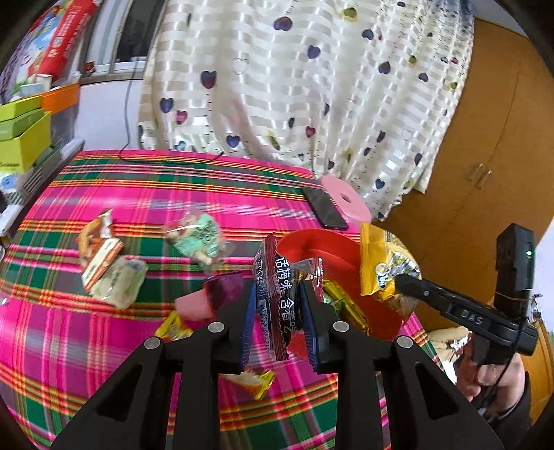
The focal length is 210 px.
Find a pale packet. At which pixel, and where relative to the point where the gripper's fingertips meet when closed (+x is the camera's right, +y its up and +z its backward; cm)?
(117, 280), offset (-19.0, -2.4, -6.9)

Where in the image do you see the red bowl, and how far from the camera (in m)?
[332, 252], 0.383 m

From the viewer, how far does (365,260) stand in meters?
0.190

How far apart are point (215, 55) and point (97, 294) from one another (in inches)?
25.63

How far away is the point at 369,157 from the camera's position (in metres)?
0.841

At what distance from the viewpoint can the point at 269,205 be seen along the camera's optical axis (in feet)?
1.511

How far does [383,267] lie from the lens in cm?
17.9

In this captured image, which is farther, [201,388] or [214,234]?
[214,234]

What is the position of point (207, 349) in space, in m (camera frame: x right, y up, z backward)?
(-0.024, -0.042, -0.065)

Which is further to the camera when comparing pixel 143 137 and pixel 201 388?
pixel 143 137

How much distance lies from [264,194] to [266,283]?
402 mm

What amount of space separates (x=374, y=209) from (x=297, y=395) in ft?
3.157

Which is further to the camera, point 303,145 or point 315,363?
point 303,145

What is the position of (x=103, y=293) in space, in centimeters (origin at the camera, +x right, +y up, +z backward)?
(-20.4, -7.3, -18.3)

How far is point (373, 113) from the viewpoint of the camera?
0.663 m

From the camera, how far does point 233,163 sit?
1.868ft

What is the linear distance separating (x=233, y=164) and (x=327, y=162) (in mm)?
436

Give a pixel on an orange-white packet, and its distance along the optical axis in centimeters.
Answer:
(98, 249), 19.1 centimeters

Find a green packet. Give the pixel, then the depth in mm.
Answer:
[197,238], 278 mm

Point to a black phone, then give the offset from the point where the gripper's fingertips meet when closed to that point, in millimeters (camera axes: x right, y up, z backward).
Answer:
(325, 207), offset (126, 97, -389)

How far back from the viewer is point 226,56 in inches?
16.77

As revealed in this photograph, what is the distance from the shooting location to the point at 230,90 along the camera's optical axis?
0.500 m

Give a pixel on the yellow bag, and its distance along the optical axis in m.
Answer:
(384, 262), 0.180 m
